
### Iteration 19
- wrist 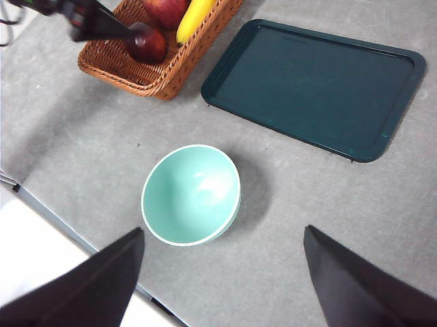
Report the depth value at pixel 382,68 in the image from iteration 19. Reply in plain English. Its depth is about 0.391 meters.
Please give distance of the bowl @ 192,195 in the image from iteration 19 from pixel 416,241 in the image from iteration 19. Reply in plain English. Roughly 0.250 meters in a straight line.

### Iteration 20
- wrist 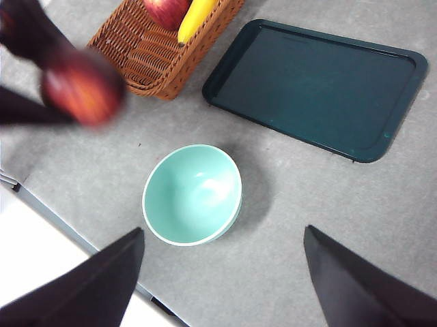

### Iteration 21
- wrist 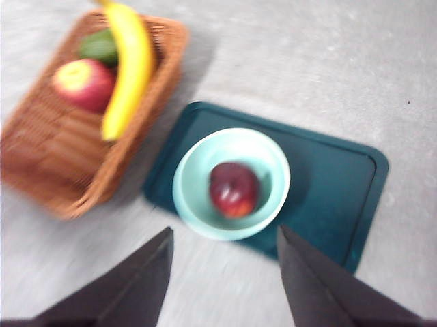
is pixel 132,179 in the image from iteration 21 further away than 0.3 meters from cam Yes
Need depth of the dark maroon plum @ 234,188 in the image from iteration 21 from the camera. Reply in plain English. Close to 0.319 meters.

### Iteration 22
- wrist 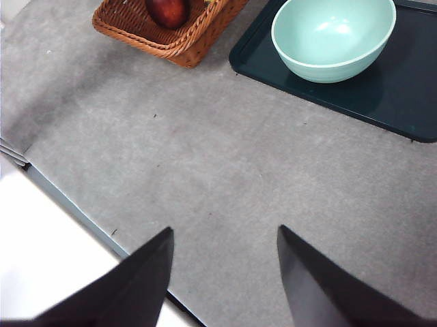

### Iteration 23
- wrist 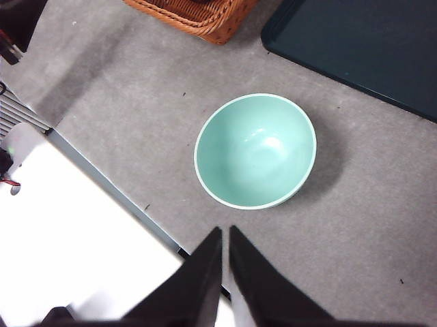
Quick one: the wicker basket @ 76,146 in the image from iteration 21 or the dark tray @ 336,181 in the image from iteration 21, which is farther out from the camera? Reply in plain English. I think the wicker basket.
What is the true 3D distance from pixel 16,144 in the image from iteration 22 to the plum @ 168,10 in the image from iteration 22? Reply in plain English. Just about 0.307 meters.
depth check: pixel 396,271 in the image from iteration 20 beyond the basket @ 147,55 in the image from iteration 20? No
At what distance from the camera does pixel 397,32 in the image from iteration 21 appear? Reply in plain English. It's about 0.409 meters away.
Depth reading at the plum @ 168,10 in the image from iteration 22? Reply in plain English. The depth is 0.428 meters.
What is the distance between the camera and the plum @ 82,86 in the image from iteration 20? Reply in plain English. The plum @ 82,86 in the image from iteration 20 sits about 0.186 meters away.
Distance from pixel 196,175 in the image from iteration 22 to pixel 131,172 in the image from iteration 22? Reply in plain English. About 0.090 meters.
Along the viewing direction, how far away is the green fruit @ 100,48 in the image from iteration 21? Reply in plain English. 0.428 meters or so.
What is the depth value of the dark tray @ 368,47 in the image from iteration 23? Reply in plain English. Somewhere near 0.346 meters.
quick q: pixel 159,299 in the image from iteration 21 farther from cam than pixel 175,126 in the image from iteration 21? No
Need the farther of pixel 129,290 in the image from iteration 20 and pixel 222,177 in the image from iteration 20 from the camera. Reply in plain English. Pixel 222,177 in the image from iteration 20 is further away.
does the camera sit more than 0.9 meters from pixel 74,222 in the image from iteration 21 No
